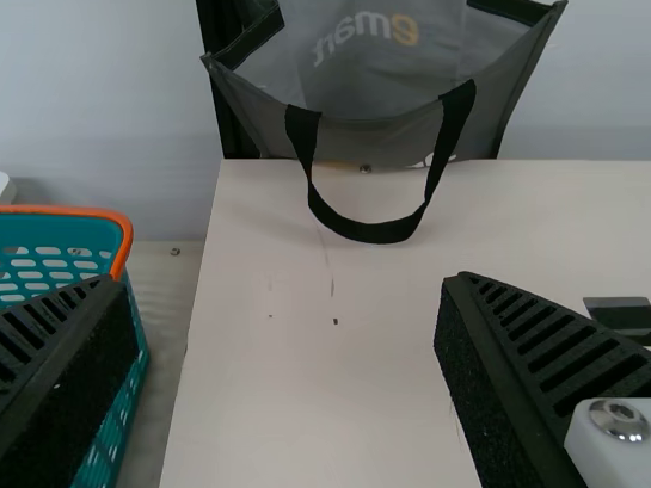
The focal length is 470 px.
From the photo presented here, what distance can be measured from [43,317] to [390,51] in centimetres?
57.5

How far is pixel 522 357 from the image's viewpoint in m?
0.087

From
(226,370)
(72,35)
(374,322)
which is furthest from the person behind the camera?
(72,35)

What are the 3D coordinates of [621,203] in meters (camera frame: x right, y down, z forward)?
(0.327, -0.045, 0.517)

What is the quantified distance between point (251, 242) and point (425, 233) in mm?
179

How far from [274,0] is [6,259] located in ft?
1.222

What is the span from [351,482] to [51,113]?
670 mm

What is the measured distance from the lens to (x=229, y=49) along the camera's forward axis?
0.352 meters

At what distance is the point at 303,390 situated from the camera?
1.214 feet

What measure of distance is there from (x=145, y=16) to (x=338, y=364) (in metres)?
0.506

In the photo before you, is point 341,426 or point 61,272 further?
point 61,272

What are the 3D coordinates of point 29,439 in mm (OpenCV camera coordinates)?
(-47, 31, 71)

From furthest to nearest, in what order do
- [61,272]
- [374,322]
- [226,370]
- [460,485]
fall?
[61,272]
[374,322]
[226,370]
[460,485]

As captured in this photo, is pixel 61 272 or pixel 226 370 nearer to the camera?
pixel 226 370

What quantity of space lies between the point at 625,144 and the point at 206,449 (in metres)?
0.802

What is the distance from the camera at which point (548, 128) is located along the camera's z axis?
0.756 m

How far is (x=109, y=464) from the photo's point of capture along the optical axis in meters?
0.423

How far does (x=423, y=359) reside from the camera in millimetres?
390

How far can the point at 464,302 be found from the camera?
0.351ft

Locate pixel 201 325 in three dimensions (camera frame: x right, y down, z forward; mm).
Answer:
(-109, 71, 407)

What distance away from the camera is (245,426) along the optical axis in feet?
1.151

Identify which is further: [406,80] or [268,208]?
[406,80]

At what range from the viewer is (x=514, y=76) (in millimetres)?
416
